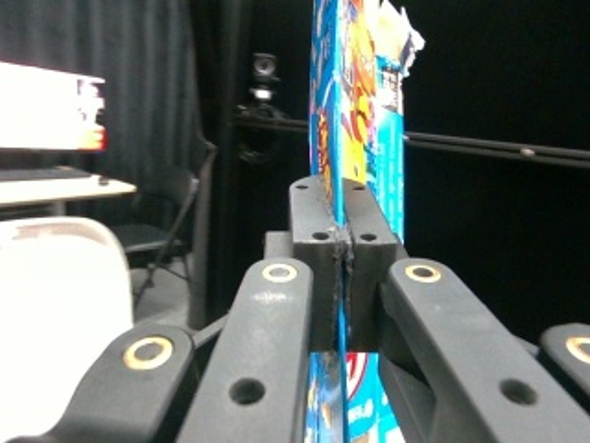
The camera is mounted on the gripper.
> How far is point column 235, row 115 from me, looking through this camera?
Depth: 1.56m.
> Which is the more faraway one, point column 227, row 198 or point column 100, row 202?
Point column 100, row 202 is further away.
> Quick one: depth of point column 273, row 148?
Roughly 1.51m.
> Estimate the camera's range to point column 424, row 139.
The depth is 1.07m.
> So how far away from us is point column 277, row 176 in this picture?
It's roughly 1.52m from the lens.
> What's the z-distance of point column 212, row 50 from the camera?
1.49m from the camera.
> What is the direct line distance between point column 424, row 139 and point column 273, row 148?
Just about 0.62m.
